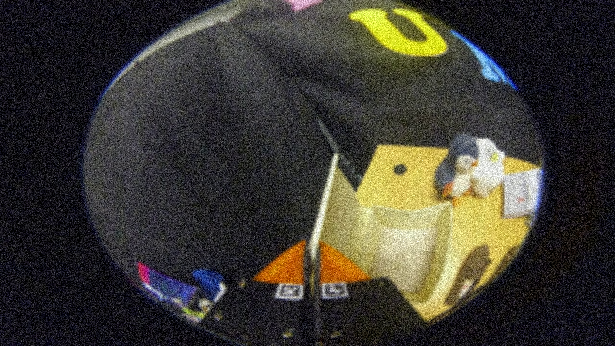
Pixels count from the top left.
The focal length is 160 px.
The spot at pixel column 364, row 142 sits eight hundred twenty-eight millimetres from the camera.
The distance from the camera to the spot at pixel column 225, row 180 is five hundred eighty-five millimetres.
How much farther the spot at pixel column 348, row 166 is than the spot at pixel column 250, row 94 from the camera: five hundred seventy-five millimetres.
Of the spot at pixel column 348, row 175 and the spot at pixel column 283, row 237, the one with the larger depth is the spot at pixel column 348, row 175.
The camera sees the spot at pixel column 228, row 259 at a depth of six hundred thirty-six millimetres.
